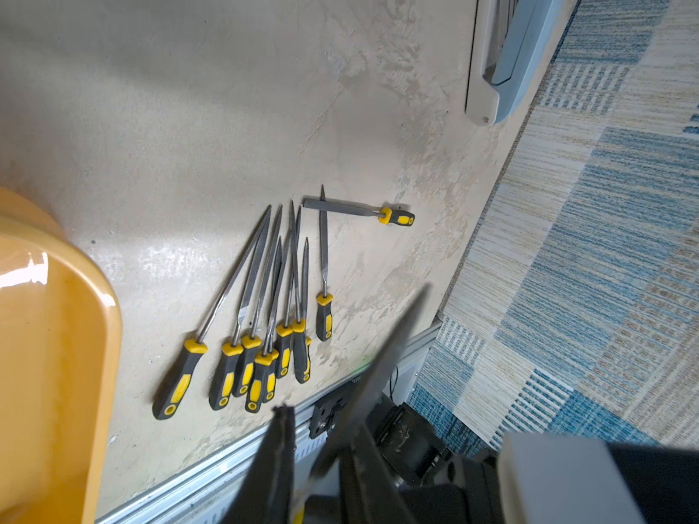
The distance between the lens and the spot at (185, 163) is 162 mm.
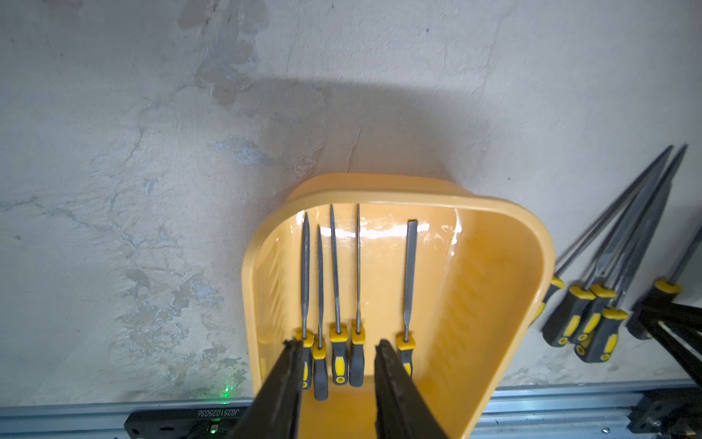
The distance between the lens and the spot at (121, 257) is 192 mm.
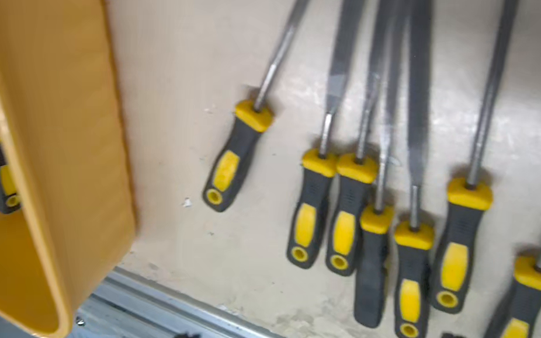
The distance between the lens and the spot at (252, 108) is 175 mm.
